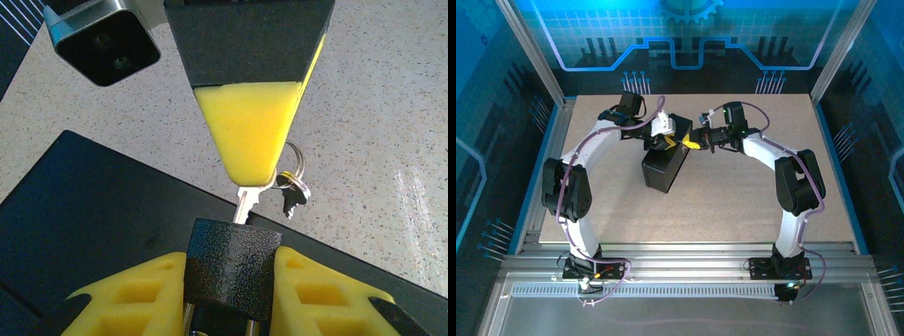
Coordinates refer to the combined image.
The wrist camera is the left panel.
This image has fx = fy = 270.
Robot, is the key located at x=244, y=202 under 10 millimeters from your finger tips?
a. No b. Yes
a.

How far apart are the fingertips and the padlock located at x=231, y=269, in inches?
0.3 inches

